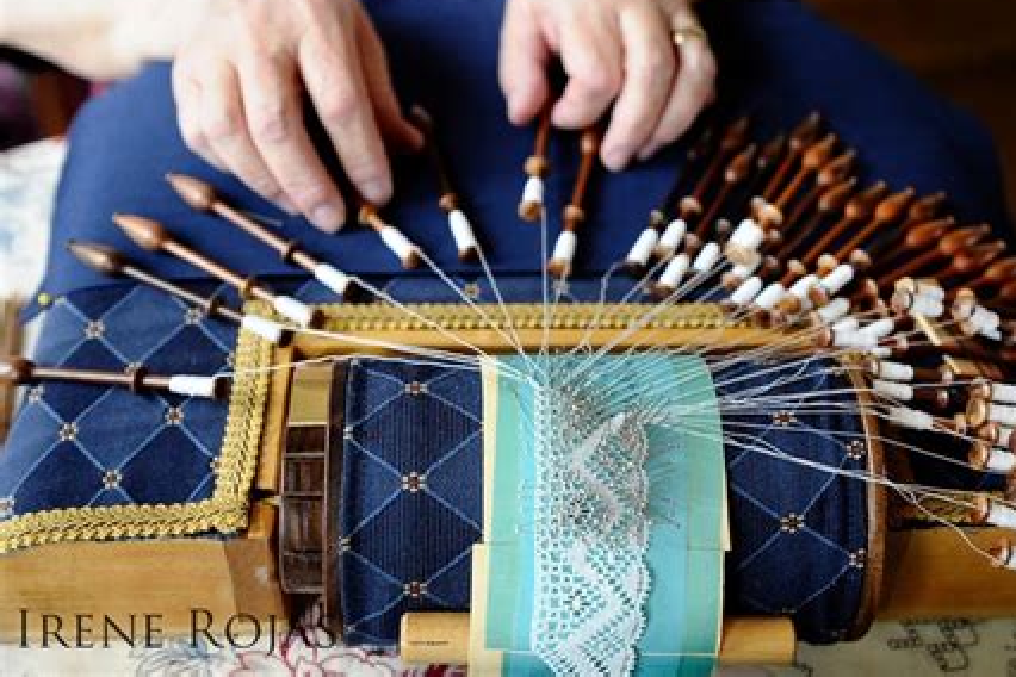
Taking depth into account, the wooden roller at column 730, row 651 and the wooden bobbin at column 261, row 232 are 12 in apart.
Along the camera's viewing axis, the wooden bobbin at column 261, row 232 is 36 in out.
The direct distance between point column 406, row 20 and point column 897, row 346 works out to 13 in.
